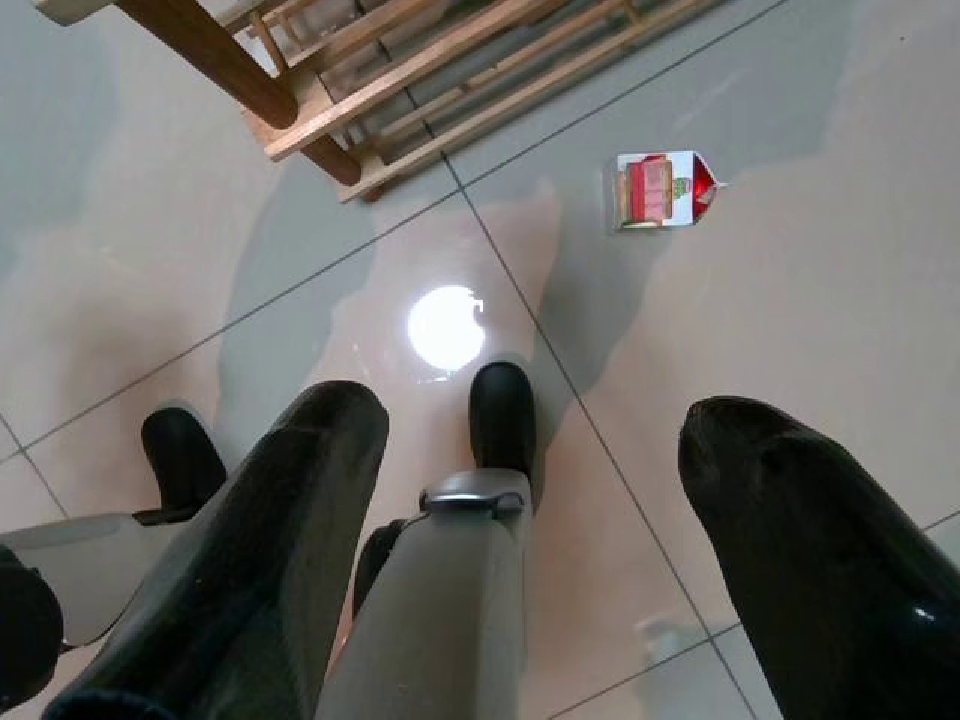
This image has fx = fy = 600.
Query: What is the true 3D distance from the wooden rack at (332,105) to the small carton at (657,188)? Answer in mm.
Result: 325 mm
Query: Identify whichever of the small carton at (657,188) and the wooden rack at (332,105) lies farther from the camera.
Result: the small carton
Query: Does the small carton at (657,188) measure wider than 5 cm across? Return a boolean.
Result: true
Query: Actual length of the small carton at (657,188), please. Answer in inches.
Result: 4.0 in
